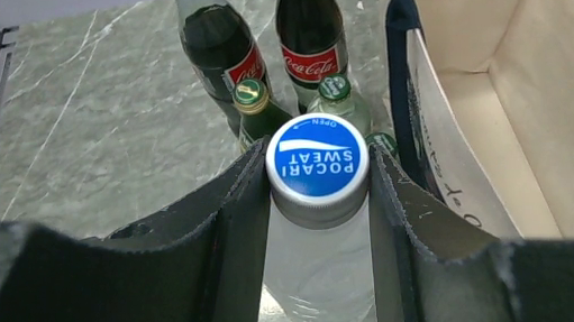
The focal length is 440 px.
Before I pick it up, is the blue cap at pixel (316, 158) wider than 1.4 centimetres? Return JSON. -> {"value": true}
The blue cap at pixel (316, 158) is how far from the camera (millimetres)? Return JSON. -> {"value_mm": 125}
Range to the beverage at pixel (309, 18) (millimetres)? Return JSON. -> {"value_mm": 365}
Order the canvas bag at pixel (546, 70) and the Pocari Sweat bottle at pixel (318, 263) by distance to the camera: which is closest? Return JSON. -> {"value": "Pocari Sweat bottle"}
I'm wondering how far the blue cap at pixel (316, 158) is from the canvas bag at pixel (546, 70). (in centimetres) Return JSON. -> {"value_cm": 37}
